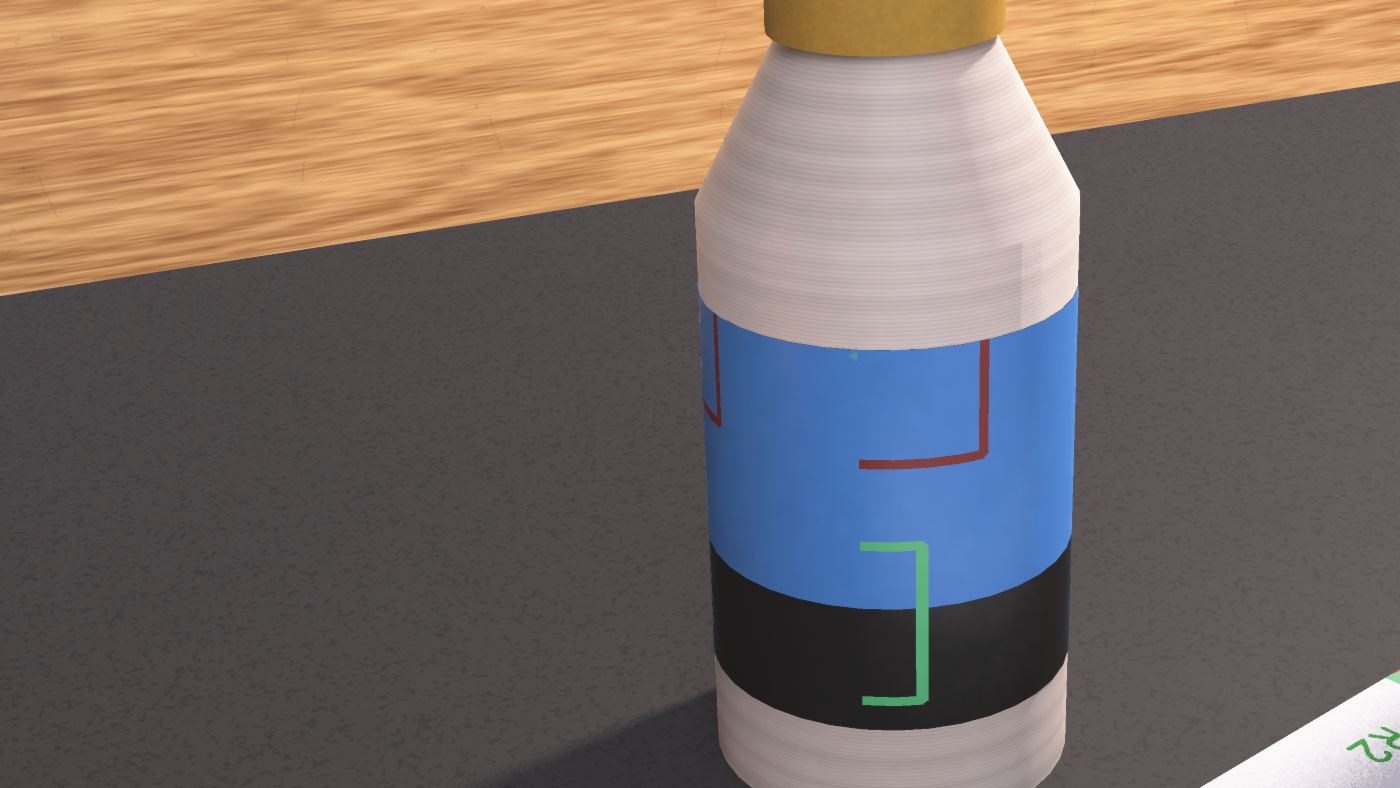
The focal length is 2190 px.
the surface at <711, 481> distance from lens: 29.2 cm
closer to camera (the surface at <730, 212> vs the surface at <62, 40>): the surface at <730, 212>
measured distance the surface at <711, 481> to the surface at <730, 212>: 4.0 cm
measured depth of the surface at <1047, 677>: 29.4 cm
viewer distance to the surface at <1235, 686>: 32.0 cm
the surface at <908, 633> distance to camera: 28.0 cm
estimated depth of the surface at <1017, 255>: 26.4 cm
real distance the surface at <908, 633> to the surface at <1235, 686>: 6.7 cm
